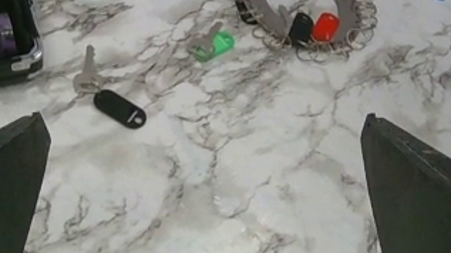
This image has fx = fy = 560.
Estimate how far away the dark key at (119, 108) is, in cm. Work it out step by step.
Real span: about 4.7 cm
Opposite edges: (95, 94), (142, 123)
Span in the image = sqrt((142 - 95)^2 + (123 - 94)^2) = 55 px
Distance = focal length * real span / span in the image = 560 * 4.7 / 55 = 47.9 cm
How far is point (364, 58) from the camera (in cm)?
58.5
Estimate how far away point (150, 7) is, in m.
0.56
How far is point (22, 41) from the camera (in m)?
0.45
